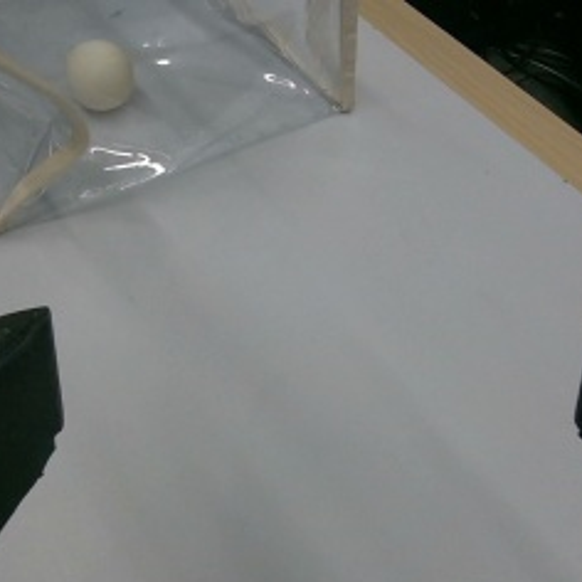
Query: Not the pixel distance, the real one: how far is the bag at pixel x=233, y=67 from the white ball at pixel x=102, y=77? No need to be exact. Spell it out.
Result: Ten centimetres.
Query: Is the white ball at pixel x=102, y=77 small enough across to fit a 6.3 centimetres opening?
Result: Yes.
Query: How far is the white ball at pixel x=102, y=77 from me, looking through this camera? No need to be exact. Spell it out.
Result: Thirty-two centimetres.
